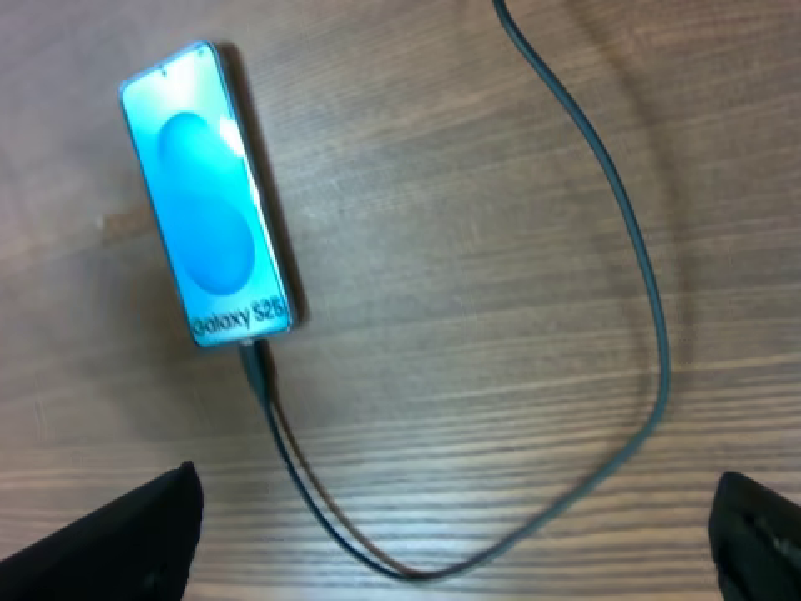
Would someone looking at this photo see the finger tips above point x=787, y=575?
Yes.

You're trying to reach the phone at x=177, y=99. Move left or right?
Left.

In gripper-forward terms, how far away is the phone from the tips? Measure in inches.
8.4 inches.

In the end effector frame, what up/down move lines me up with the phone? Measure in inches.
2.0 inches up.

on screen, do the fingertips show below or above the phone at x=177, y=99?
Below.

